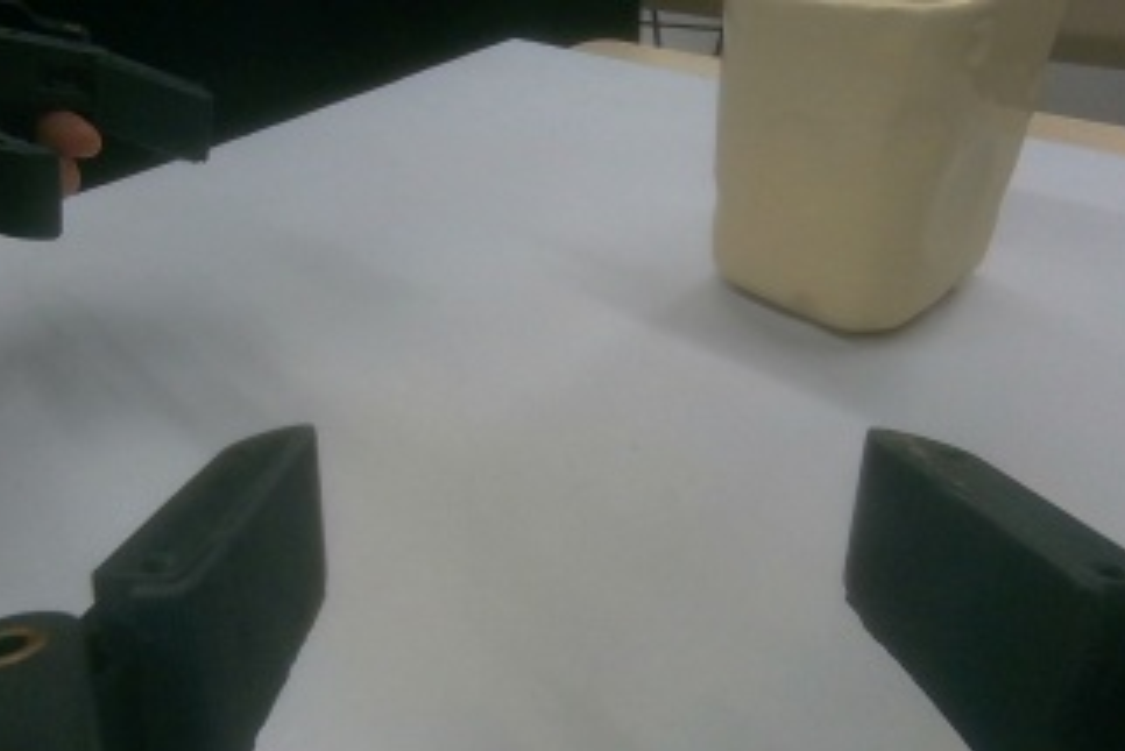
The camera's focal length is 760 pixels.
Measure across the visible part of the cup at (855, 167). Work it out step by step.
Actual size ~ 9.8 cm
Edge pixels: (717, 167), (1014, 167)
Apparent size = 1014 - 717 = 297 px
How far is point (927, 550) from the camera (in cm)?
8.2
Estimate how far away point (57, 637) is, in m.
0.063
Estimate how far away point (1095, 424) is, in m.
0.232
